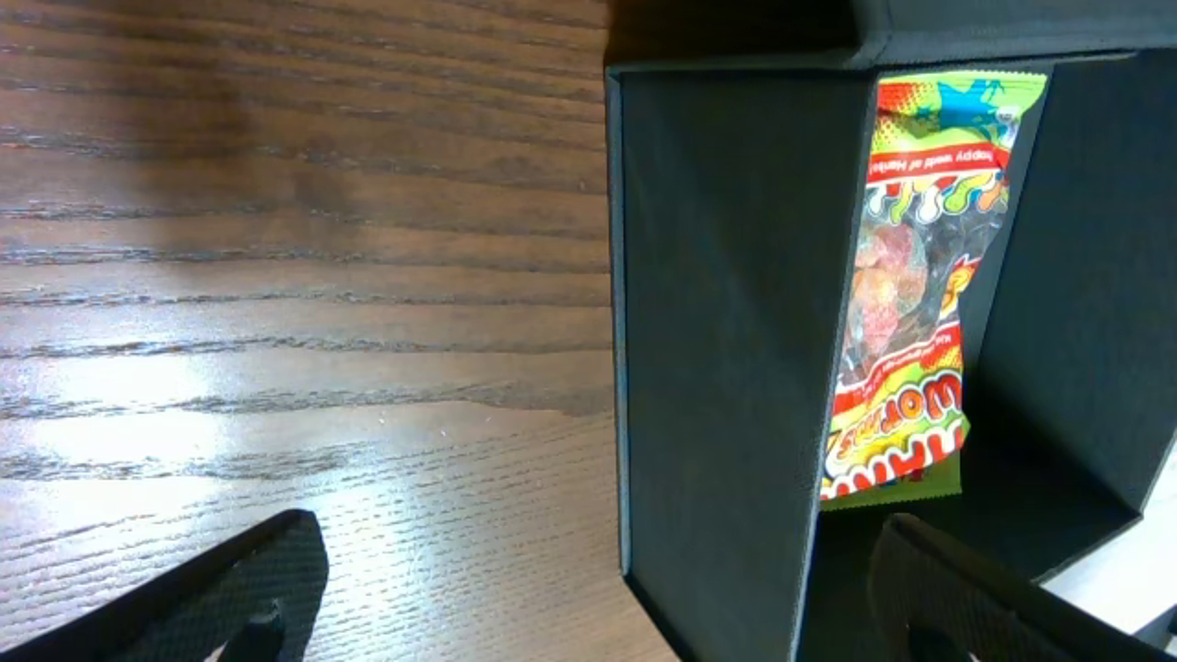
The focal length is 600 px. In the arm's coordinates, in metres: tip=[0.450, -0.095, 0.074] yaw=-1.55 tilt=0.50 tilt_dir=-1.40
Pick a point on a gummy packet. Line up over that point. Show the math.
Gummy packet: pixel (949, 111)
Spot straight below the gripper: (446, 354)
Error right in the image ≈ 0.159 m
Error up in the image ≈ 0.063 m
Image right, in the arm's axes = (cos(yaw), sin(yaw)) = (cos(-1.55), sin(-1.55)) = (0.021, -1.000)
Image up, in the arm's axes = (-sin(yaw), cos(yaw)) = (1.000, 0.021)
Move = error right · image right + error up · image up = 0.159 · (0.021, -1.000) + 0.063 · (1.000, 0.021) = (0.066, -0.158) m
New position = tip + move = (0.450, -0.095) + (0.066, -0.158) = (0.516, -0.253) m
Length of the move = √(0.066² + (-0.158)²) = 0.171 m
Lined up before the move (within 0.02 m)? 0.171 ≥ 0.02, so no
